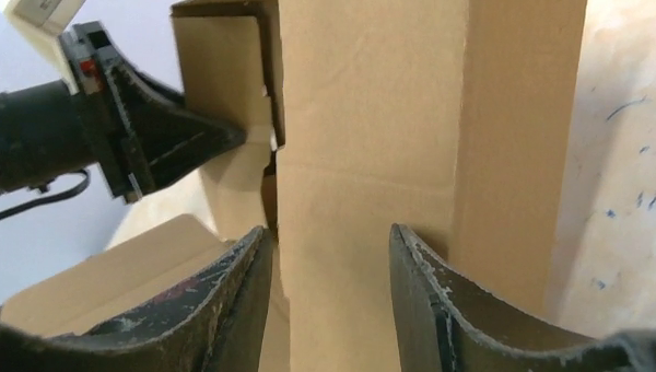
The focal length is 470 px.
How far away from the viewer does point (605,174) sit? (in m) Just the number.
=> 0.228
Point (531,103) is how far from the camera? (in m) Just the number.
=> 0.153
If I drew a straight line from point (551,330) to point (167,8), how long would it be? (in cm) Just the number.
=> 83.1
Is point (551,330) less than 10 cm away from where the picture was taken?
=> Yes
